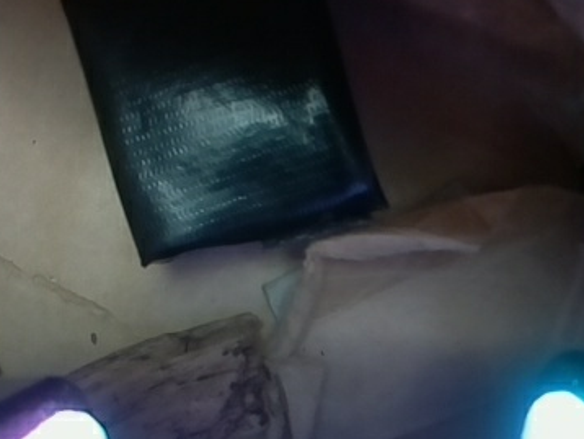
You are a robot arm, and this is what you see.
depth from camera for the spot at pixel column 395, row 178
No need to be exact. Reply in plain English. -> Judging by eye, the spot at pixel column 395, row 178 is 4 inches from the camera.
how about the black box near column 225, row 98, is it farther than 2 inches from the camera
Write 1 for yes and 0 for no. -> 1
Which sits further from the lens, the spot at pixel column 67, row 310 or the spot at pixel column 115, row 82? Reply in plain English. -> In terms of distance to the camera, between the spot at pixel column 115, row 82 and the spot at pixel column 67, row 310 the larger belongs to the spot at pixel column 67, row 310.
